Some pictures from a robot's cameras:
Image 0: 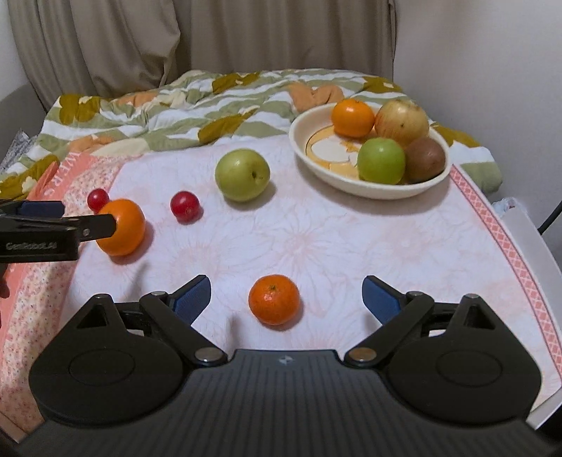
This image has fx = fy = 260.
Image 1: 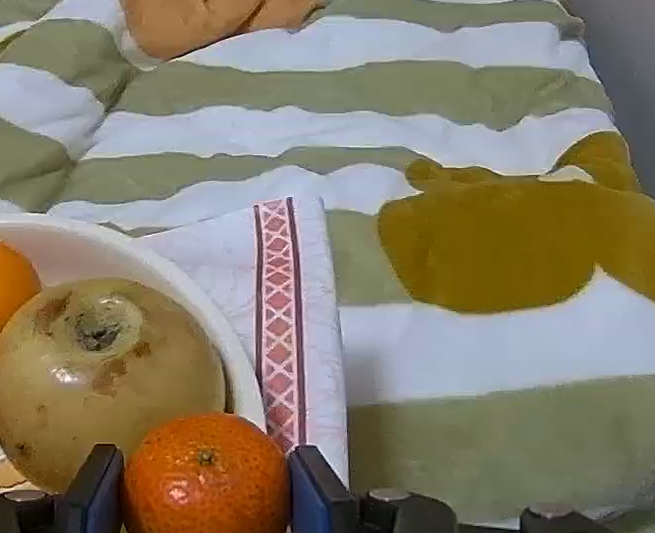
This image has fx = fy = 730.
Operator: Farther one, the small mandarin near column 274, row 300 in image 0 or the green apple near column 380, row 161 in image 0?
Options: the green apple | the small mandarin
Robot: the green apple
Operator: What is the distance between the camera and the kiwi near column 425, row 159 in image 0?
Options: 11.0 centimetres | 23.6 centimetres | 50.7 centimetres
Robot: 23.6 centimetres
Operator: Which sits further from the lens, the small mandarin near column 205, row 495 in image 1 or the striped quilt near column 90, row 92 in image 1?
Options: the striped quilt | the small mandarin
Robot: the striped quilt
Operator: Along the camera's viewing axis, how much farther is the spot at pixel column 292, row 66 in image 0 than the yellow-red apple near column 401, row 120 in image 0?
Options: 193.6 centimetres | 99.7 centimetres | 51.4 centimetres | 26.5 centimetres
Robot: 99.7 centimetres
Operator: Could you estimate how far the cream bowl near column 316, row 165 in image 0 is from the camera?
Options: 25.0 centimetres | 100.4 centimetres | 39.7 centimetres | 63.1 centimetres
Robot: 25.0 centimetres
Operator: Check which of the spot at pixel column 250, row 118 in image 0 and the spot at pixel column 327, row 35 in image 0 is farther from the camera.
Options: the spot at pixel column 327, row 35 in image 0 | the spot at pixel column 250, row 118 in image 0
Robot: the spot at pixel column 327, row 35 in image 0
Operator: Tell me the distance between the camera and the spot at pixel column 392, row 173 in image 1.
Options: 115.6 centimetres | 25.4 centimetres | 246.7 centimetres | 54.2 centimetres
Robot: 54.2 centimetres
